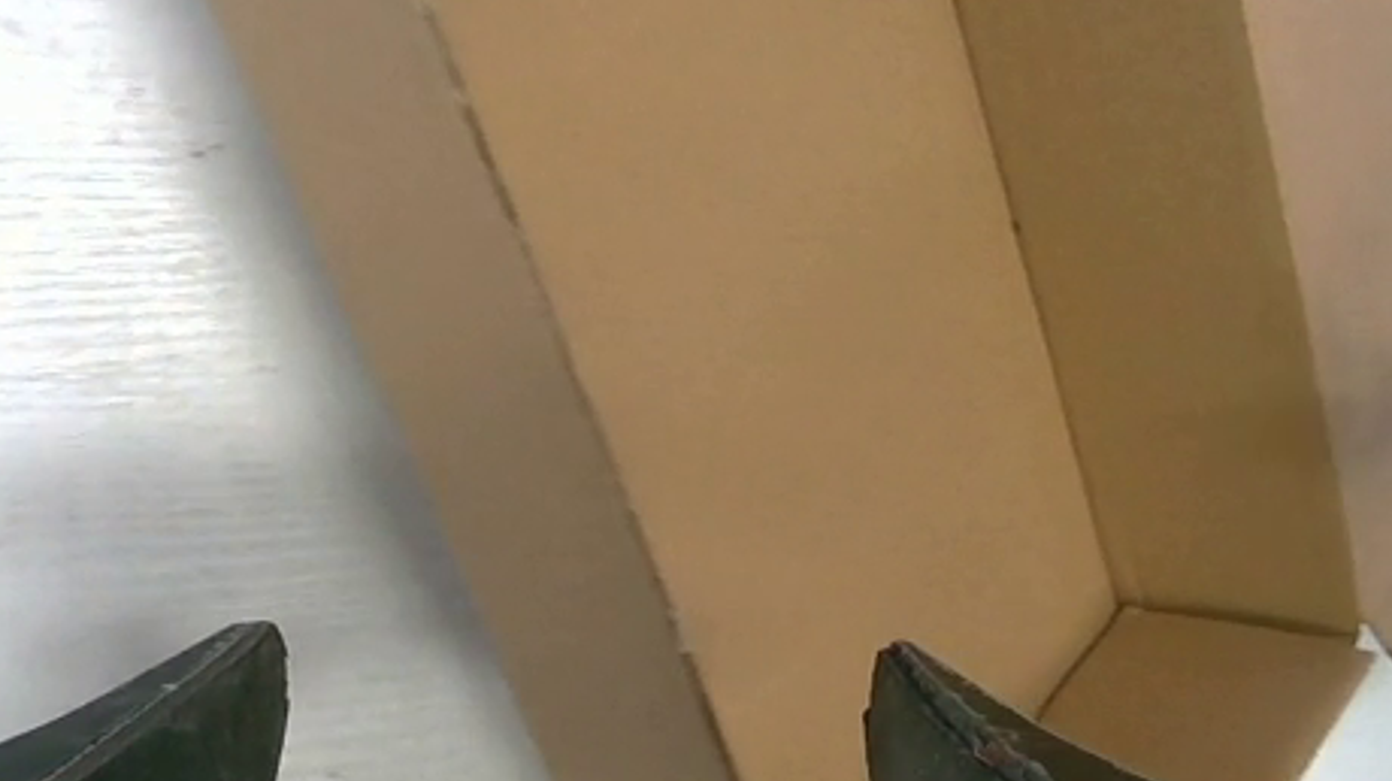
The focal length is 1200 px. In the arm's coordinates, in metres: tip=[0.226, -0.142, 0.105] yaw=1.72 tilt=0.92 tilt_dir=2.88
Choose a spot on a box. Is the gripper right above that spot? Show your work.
Box: at (876, 216)
Spot straight below the gripper: (371, 584)
Offset right in the image ≈ 0.106 m
Offset up in the image ≈ 0.077 m
Image right, in the arm's axes = (cos(yaw), sin(yaw)) = (cos(1.72), sin(1.72)) = (-0.149, 0.989)
Image up, in the arm's axes = (-sin(yaw), cos(yaw)) = (-0.989, -0.149)
Move = offset right × image right + offset up × image up = 0.106 × (-0.149, 0.989) + 0.077 × (-0.989, -0.149) = (-0.092, 0.093) m
Goal = tip + move = (0.226, -0.142) + (-0.092, 0.093) = (0.134, -0.049) m
Distance to move = √((-0.092)² + 0.093²) = 0.131 m
Lined up (within 0.02 m)? 0.131 ≥ 0.02, so no
